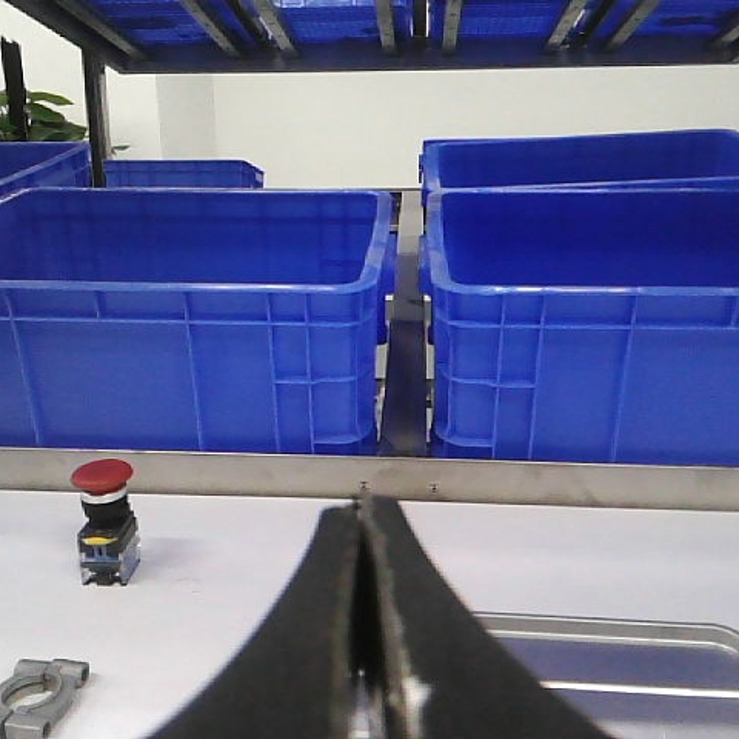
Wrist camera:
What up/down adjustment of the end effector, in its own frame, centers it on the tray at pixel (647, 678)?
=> Down 23.6 cm.
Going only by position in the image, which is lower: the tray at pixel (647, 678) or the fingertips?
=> The tray at pixel (647, 678).
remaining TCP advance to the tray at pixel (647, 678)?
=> 22.5 cm.
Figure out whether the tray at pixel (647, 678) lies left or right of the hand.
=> Right.
